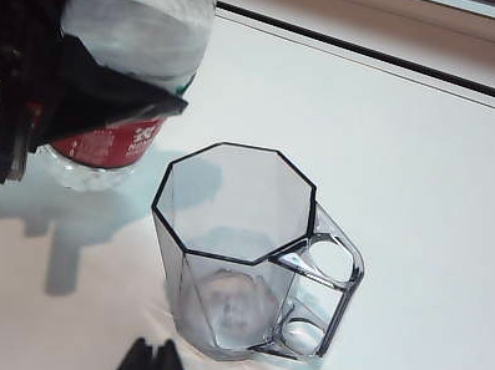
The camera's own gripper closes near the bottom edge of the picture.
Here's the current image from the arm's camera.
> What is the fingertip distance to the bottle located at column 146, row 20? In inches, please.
7.2
